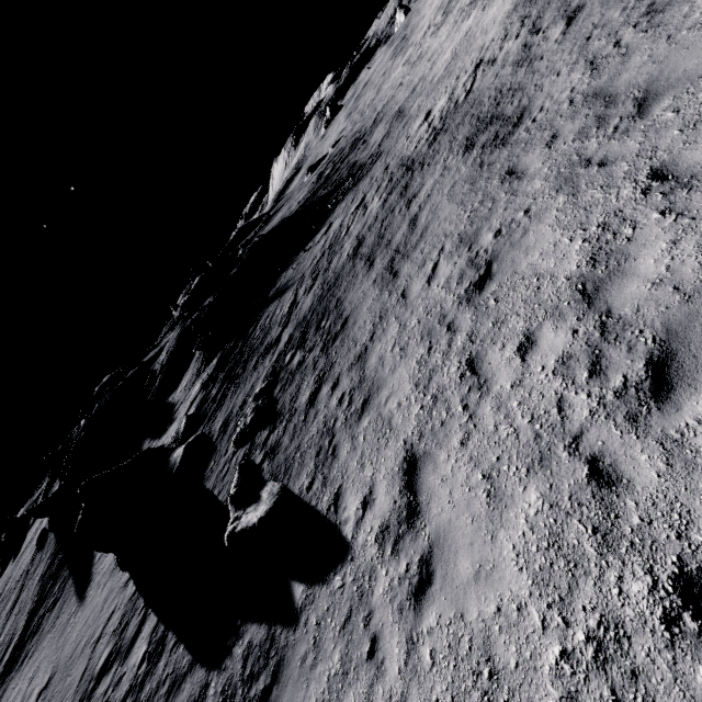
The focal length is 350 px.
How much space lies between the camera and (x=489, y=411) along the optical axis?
18.9 ft

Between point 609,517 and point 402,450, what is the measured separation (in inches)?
142

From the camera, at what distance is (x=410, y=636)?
487 cm

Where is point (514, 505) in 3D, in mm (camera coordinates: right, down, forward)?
(2179, 2048, 4664)

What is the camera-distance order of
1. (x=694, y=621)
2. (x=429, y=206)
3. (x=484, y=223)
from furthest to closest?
(x=429, y=206) → (x=484, y=223) → (x=694, y=621)

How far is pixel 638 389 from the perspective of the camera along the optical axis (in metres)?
4.20

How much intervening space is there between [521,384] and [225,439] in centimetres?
1271

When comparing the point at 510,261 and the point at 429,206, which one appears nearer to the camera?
the point at 510,261

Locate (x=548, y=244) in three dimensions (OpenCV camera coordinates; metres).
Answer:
(3.75, -2.03, 6.65)

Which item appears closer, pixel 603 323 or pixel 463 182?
pixel 603 323

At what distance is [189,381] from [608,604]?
2653 cm

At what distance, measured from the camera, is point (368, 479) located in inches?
285

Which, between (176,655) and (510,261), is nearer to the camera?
(510,261)

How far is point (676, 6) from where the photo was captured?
7.27 metres

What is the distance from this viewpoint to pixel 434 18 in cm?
4356

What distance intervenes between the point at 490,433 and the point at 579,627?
249 centimetres

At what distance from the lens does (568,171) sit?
23.9 ft

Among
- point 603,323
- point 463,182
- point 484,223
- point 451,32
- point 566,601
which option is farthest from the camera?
point 451,32

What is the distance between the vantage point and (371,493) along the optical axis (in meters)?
6.97

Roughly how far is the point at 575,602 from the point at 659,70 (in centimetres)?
925

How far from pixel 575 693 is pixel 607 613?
78cm

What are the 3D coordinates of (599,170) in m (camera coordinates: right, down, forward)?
(4.68, -3.40, 6.61)

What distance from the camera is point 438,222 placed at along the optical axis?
10.8 m
